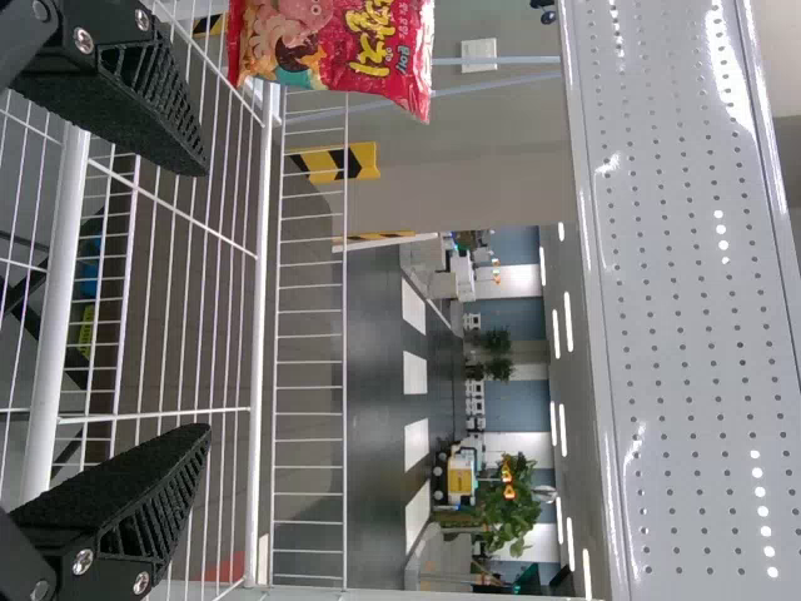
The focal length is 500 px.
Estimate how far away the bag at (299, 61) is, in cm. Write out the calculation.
Physical size ≈ 22.2 cm
Opposite edges: (228, 61), (432, 61)
Apparent size = 432 − 228 = 204 px
Depth = focal length × physical size ÷ apparent size = 500 × 22.2 ÷ 204 = 54.4 cm
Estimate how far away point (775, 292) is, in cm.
45.4
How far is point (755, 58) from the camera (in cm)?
49.8
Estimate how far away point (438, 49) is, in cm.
171.5
